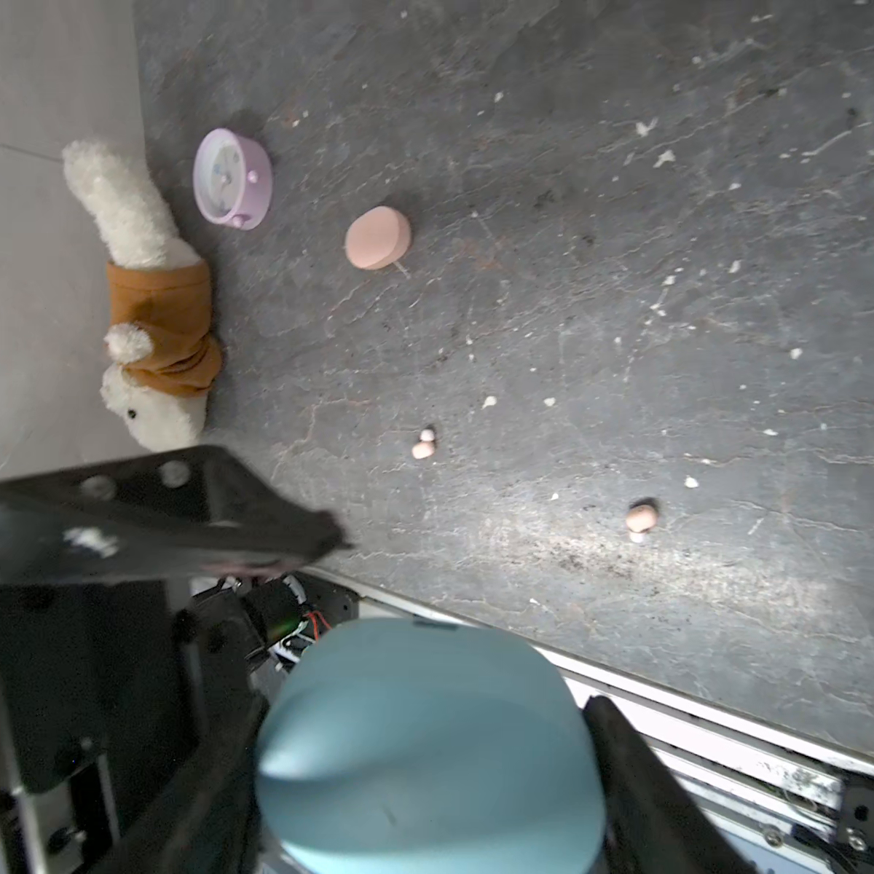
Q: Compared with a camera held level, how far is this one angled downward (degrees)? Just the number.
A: 57
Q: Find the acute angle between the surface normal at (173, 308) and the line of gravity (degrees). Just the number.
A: 87
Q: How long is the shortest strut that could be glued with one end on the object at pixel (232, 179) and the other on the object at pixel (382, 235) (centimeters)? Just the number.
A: 13
